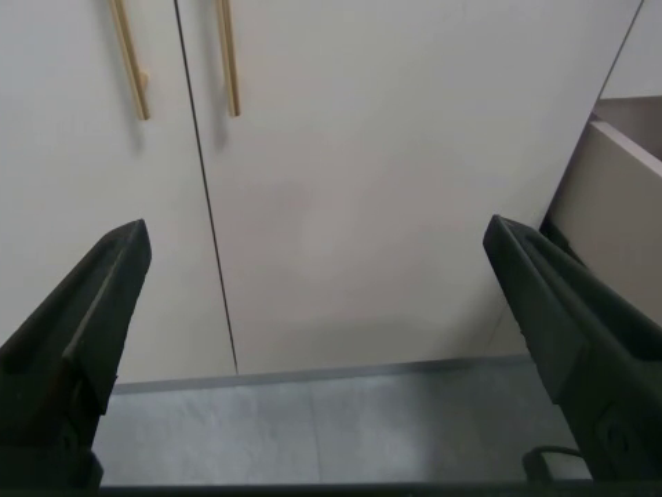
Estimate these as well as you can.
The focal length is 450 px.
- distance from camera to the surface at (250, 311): 52.0 cm.
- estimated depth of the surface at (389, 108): 38.9 cm.
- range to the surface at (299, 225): 45.1 cm.
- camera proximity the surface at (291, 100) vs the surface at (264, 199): The surface at (291, 100).
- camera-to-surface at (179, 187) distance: 39.6 cm.
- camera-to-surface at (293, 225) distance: 45.0 cm.
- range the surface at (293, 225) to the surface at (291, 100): 12.9 cm.
